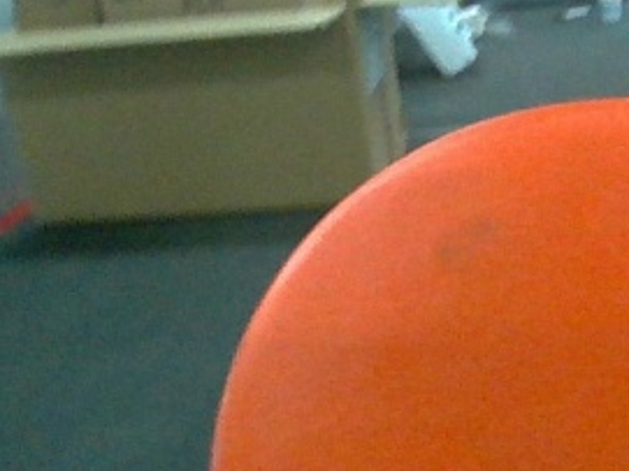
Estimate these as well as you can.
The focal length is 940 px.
Check: the spot at pixel (449, 305) nearer than 2.9 cm to camera? (yes/no)
no
Roughly how far is the spot at pixel (606, 346) from the spot at pixel (391, 247) in the actual scene? Measure in centimeters. Just the number.
2
Tell me: the spot at pixel (606, 346) or the spot at pixel (384, 135), which is nearer the camera?
spot at pixel (606, 346)
Give me the depth of the spot at pixel (514, 325). Measure in centimeters. Just the number.
7
How far away does the spot at pixel (388, 439) sit from the point where this was shot? Measure in centimeters. Just the number.
7
The spot at pixel (611, 421) is less than 11 cm from camera, true? (yes/no)
yes
Along the viewing direction, how far away is the spot at pixel (391, 247)? Measure in centimeters. Just the number.
7
